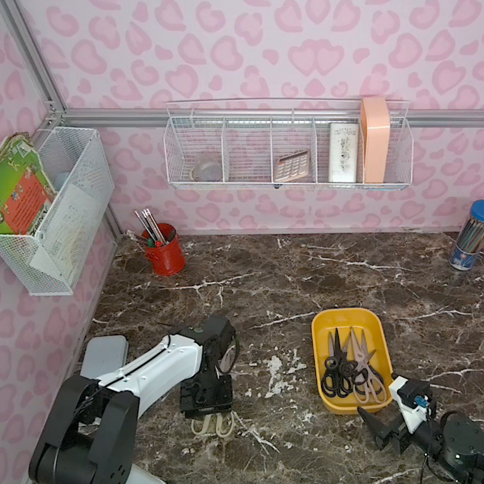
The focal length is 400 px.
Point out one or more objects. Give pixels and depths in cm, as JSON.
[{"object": "yellow storage box", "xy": [353, 362], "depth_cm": 93.6}, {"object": "pink kitchen scissors", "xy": [367, 378], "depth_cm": 90.7}, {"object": "all black scissors", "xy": [339, 370], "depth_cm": 91.6}, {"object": "small calculator on shelf", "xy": [292, 166], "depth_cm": 96.2}, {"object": "red pen bucket", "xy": [168, 259], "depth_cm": 115.2}, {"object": "white card on shelf", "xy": [343, 137], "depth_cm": 93.2}]
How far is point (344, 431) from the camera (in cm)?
85.8
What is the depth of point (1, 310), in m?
0.80
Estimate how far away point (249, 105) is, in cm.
97.3
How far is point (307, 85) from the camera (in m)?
0.94
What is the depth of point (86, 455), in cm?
45.1
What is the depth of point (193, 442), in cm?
84.6
